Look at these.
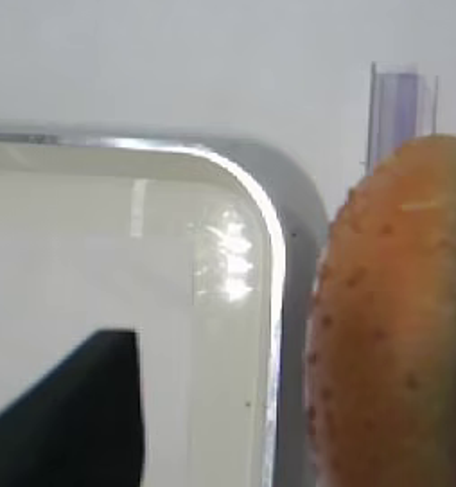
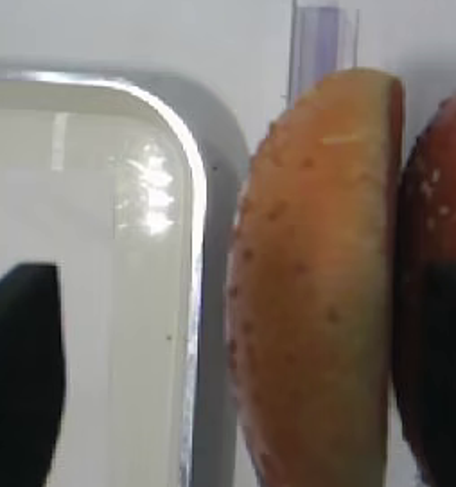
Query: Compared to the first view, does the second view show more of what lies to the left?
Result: No.
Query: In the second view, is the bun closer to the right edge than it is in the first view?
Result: No.
